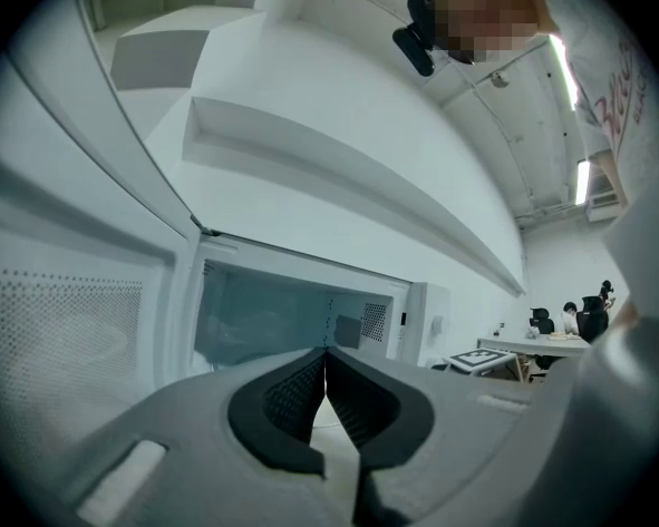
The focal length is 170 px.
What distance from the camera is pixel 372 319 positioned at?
307mm

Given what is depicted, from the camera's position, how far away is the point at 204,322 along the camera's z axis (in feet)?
0.979

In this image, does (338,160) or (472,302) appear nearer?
(338,160)

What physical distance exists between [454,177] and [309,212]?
1.038 m

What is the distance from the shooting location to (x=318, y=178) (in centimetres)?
63.9

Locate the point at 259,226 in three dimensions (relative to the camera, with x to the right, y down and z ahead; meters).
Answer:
(-0.229, -0.121, 0.520)

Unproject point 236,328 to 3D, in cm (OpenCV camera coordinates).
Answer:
(-23.5, 16.4, 37.9)

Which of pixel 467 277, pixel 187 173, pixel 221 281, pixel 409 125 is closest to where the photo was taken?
pixel 221 281

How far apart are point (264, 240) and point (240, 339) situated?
1.008 feet

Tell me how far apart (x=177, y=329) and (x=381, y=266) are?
712 mm

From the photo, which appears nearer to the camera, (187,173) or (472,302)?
(187,173)

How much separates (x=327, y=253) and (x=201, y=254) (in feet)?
1.569

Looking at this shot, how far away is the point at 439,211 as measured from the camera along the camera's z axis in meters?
0.793

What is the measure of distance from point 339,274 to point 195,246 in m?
0.174

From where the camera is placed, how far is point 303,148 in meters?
0.560

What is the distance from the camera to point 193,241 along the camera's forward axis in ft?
0.439

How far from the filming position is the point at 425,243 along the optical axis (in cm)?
89.8

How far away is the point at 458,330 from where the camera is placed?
1004 mm

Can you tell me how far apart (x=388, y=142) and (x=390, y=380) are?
85.0 cm

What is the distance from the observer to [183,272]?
0.406 feet

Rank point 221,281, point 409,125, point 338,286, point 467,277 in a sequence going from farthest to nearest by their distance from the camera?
point 467,277 → point 409,125 → point 221,281 → point 338,286

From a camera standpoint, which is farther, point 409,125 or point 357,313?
point 409,125

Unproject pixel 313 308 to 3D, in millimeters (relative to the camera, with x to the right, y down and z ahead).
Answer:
(-45, 130, 476)
